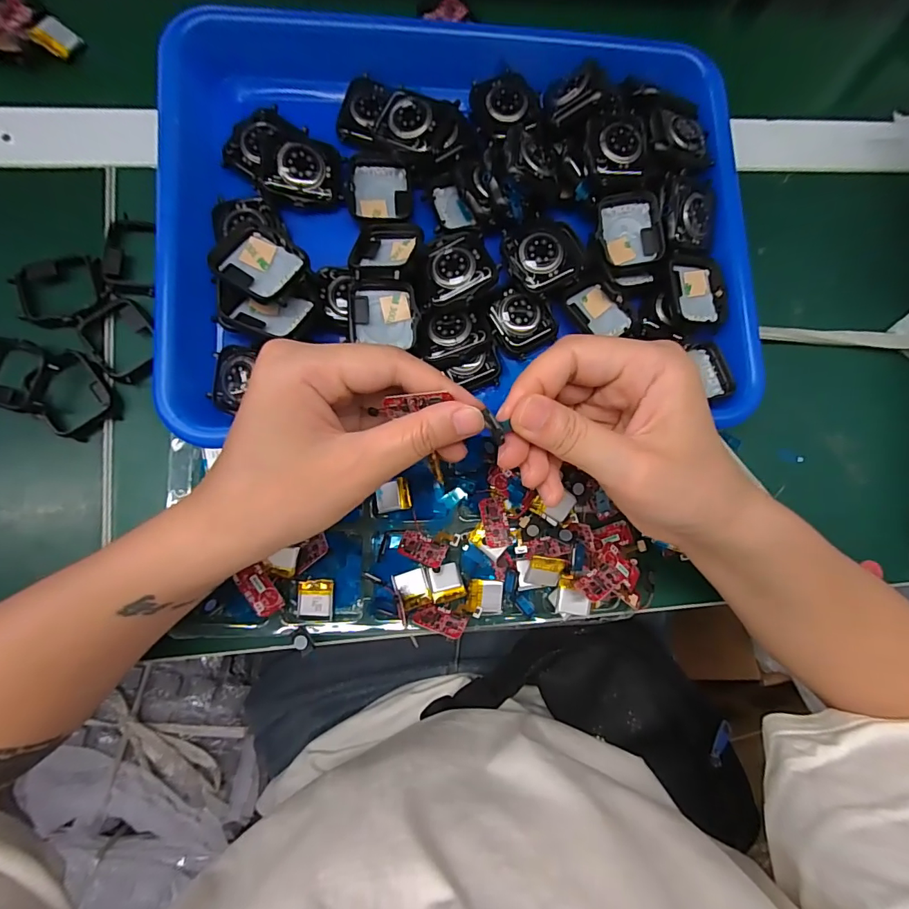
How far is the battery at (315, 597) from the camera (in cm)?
25.7
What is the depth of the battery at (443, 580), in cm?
26.0
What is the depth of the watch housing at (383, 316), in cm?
25.3
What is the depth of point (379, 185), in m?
0.266
